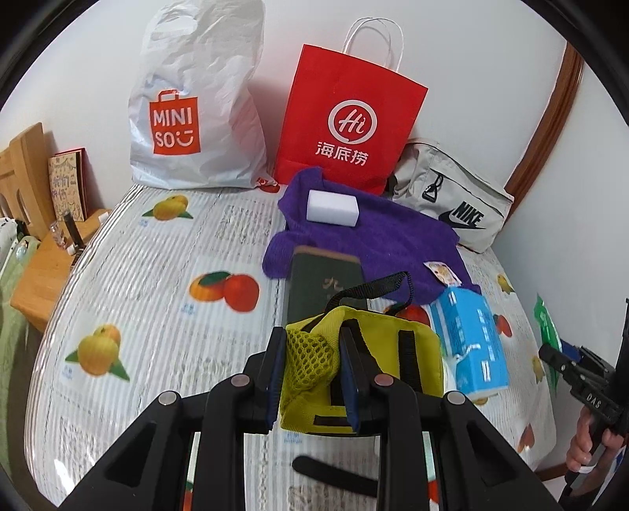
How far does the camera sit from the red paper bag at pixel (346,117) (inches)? 14
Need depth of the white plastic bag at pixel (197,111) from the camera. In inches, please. 9
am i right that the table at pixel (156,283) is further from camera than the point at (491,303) Nope.
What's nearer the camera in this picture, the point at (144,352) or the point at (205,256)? point at (144,352)
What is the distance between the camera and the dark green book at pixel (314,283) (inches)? 9
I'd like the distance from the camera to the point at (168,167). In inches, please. 12
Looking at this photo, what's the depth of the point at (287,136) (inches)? 15
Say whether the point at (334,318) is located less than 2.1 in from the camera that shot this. Nope.
